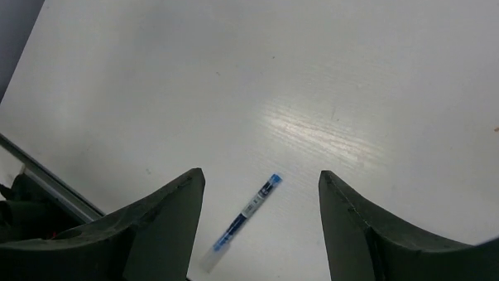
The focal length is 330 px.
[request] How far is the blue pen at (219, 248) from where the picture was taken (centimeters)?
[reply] 37.0 centimeters.
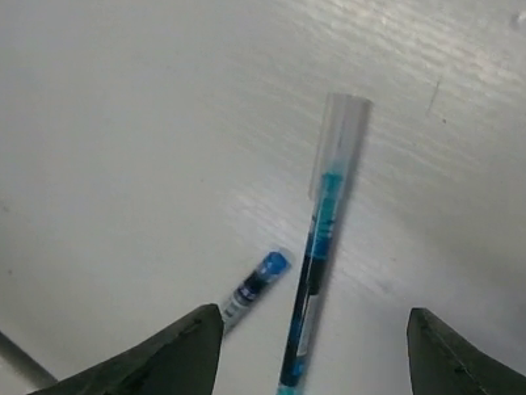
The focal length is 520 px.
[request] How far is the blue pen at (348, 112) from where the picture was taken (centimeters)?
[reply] 19.8 centimeters.
